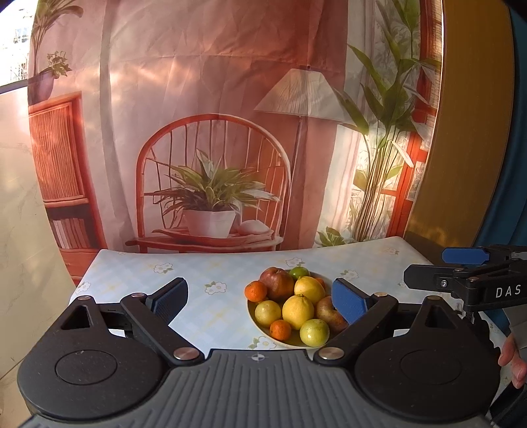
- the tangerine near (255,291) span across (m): 0.035
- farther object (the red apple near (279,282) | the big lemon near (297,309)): red apple
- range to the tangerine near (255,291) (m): 0.386
